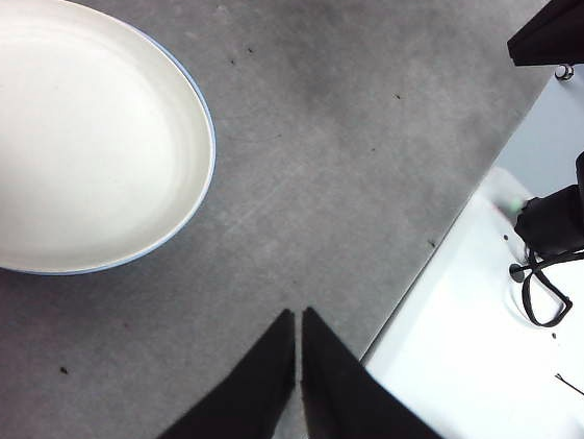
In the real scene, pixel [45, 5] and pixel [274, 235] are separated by 223mm, point to point.
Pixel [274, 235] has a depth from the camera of 381mm.
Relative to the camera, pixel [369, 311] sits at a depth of 395mm.
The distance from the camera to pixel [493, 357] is 432mm.
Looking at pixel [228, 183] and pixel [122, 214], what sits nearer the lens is pixel [122, 214].
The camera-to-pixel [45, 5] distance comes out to 310mm.
